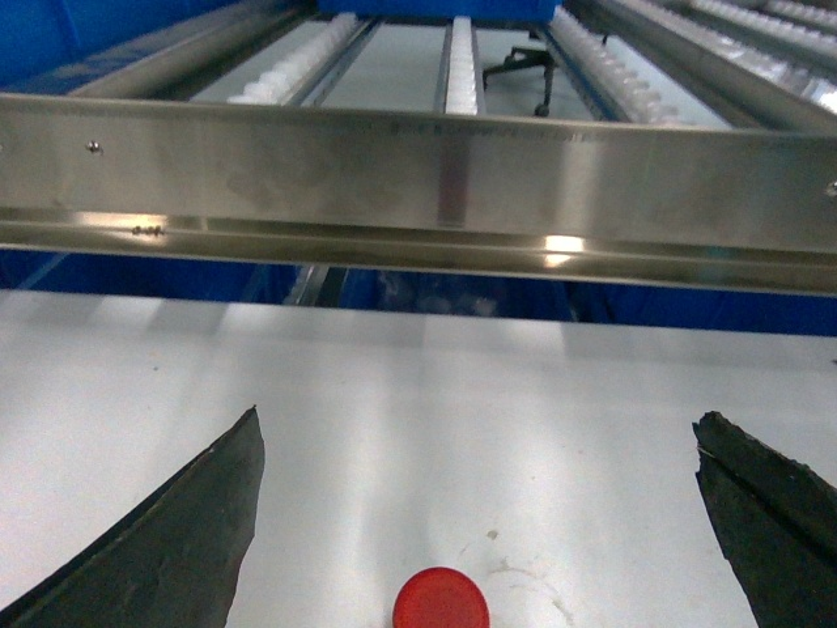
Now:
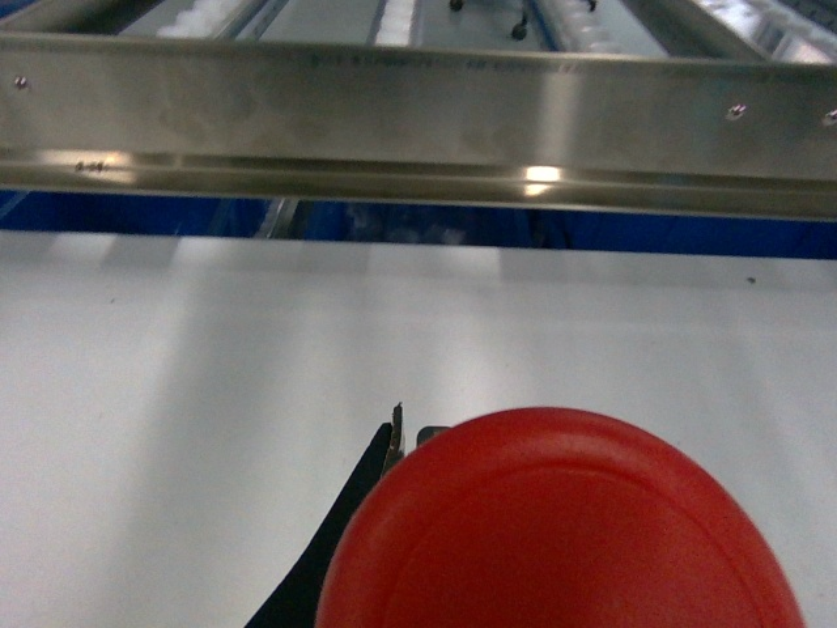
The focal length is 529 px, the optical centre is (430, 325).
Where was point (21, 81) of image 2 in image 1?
[94, 146]
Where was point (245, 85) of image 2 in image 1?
[319, 151]
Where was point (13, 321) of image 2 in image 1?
[52, 387]
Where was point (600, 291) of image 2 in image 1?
[674, 370]
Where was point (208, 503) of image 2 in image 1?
[250, 605]
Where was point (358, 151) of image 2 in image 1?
[430, 219]
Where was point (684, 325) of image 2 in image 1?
[770, 410]
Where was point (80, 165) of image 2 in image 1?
[137, 229]
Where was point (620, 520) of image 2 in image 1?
on the gripper
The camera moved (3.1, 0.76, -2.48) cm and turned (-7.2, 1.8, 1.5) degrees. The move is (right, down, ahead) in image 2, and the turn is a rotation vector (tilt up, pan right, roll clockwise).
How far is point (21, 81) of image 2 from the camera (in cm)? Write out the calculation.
Match in image 1: (94, 146)
Lens distortion: small
Corrected for the turn = (94, 146) rotated by (7.2, -1.8, -1.5) degrees = (46, 73)
Shift in x = 46 - 21 = 25 px
Pixels from centre = 46 - 430 = -384 px
Depth = (focal length × move right - pixels from centre × move ahead) / shift = (529 × 3.1 - (-384) × (-2.48)) / 25 = (1639.9 - 952.32) / 25 = 687.58 / 25 = 27.5 cm
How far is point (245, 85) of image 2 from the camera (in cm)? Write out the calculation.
Match in image 1: (319, 151)
Lens distortion: small
Corrected for the turn = (319, 151) rotated by (7.2, -1.8, -1.5) degrees = (290, 76)
Shift in x = 290 - 245 = 45 px
Pixels from centre = 290 - 430 = -140 px
Depth = (focal length × move right - pixels from centre × move ahead) / shift = (529 × 3.1 - (-140) × (-2.48)) / 45 = (1639.9 - 347.2) / 45 = 1292.7 / 45 = 28.7 cm
